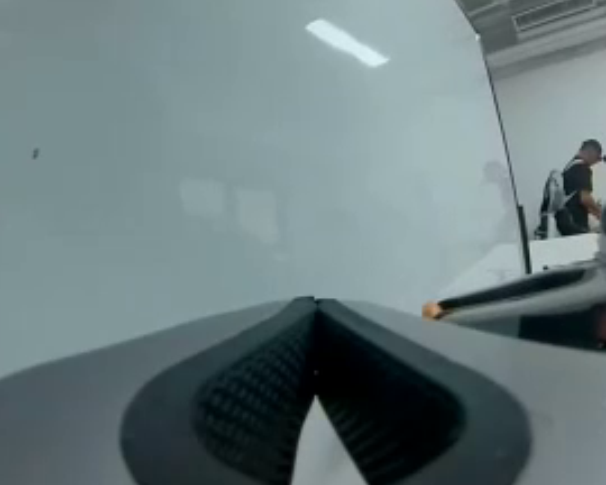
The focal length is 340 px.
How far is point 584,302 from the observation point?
0.438 feet

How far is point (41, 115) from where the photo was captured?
3.99 inches

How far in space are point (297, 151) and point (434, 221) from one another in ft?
0.814

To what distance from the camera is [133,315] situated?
0.447 ft

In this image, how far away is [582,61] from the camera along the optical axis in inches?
105.25

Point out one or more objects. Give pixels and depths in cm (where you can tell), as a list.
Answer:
- bare whiteboard (113, 117): 12.3 cm
- person (575, 189)

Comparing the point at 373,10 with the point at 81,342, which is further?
the point at 373,10

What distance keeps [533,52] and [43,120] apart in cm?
411.3

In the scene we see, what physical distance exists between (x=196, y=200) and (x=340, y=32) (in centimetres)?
20.3

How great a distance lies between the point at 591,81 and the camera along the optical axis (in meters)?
2.663

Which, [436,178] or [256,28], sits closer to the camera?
[256,28]

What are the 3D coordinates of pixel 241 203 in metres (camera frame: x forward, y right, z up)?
(0.178, -0.033, 0.020)

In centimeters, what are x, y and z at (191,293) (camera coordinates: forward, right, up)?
(15.7, -5.0, -2.4)

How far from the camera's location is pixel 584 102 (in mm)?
2749

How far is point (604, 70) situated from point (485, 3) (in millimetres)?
1549

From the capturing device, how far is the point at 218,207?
167mm

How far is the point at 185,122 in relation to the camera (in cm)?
14.9

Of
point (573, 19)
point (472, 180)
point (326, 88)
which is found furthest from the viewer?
point (573, 19)
